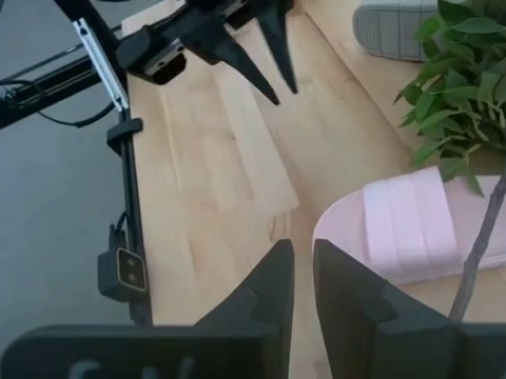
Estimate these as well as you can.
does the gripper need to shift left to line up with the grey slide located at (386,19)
no
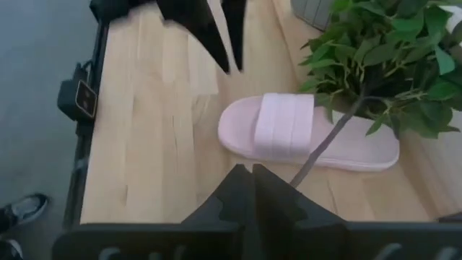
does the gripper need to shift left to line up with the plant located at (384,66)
no
